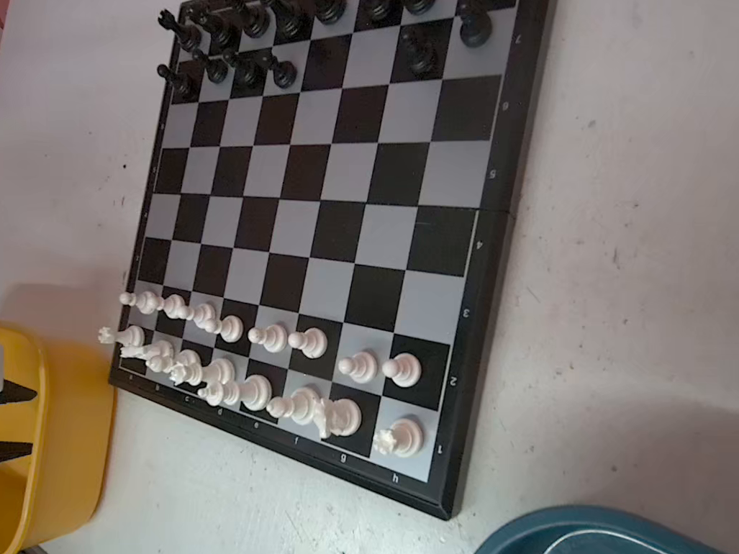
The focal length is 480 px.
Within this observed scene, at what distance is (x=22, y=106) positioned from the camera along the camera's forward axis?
1.752 feet

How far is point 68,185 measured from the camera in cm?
46.4

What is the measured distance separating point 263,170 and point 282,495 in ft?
0.639

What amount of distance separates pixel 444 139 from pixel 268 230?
0.395 feet

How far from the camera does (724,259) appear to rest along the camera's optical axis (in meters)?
0.210

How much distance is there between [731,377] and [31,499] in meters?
0.407

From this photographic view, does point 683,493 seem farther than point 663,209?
No

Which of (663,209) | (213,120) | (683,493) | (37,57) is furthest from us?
(37,57)

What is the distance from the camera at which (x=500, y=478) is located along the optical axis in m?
0.232

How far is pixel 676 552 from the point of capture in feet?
0.477

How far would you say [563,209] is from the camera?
0.801ft

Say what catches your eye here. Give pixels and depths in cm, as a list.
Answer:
- letters (344, 456): 25.5 cm

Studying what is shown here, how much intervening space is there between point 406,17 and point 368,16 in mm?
26

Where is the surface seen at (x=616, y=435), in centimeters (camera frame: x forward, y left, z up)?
(21.3, -10.8, -6.7)

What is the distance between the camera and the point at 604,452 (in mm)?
214

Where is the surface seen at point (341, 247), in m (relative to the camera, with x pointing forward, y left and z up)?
(0.281, 0.018, 0.015)

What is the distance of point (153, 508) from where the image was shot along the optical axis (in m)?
0.338

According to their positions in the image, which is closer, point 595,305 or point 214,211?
point 595,305
